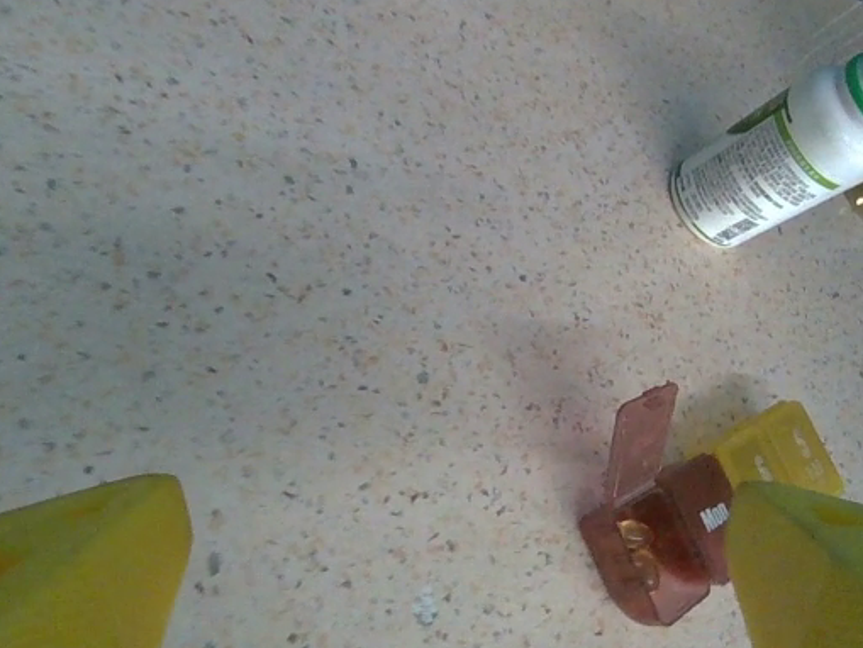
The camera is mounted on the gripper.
- If this photo were cut into a left photo and a right photo, which one, right or left, would the red-brown box at 675,547 mostly fit into?
= right
- Suppose the yellow box at 780,452 moved straight down the image without any sideways drift. Would it end up in the left half of the frame?
= no
- Which way should I slide the crop box to centre the yellow box at 780,452, left or right?
= right
